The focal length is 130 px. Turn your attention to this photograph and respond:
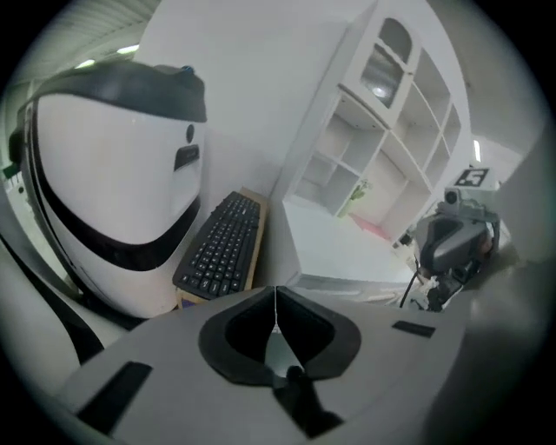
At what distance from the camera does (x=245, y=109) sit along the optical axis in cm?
50.3

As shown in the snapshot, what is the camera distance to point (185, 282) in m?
0.193

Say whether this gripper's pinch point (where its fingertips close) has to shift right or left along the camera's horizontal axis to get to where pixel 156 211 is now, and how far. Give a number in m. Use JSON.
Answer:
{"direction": "left", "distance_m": 0.282}

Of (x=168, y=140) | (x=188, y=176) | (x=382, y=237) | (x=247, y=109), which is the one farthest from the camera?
(x=382, y=237)

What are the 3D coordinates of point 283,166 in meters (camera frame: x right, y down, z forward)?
(0.040, -0.306, 0.676)

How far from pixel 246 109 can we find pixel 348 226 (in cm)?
78.7

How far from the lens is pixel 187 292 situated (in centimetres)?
19.2

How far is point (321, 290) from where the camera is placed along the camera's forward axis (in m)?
0.339

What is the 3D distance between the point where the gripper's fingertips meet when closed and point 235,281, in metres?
0.182

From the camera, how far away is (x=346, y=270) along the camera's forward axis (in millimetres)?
332

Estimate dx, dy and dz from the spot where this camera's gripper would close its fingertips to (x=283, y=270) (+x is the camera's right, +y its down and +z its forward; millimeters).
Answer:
(12, 81, 244)

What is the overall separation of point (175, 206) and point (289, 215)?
14.23 inches

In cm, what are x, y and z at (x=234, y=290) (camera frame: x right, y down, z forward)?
(-8.1, 13.4, 23.5)

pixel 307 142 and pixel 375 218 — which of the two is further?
pixel 375 218

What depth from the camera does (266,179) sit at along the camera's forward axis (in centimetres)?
71.8

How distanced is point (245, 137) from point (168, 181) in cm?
47.9

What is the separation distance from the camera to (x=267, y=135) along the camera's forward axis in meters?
0.583

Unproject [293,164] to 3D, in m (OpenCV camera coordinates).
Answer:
(0.074, -0.256, 0.546)

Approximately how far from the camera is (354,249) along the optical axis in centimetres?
45.8

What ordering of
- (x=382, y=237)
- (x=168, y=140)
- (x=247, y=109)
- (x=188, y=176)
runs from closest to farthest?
(x=168, y=140), (x=188, y=176), (x=247, y=109), (x=382, y=237)

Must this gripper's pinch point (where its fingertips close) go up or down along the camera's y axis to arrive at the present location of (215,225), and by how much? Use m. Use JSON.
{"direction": "up", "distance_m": 0.046}

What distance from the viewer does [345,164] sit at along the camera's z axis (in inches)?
18.88

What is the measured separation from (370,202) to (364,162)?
1.534ft

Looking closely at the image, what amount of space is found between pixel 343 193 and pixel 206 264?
0.635 meters

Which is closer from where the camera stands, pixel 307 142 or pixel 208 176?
pixel 307 142

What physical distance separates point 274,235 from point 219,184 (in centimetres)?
47.1

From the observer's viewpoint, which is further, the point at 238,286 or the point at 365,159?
the point at 365,159
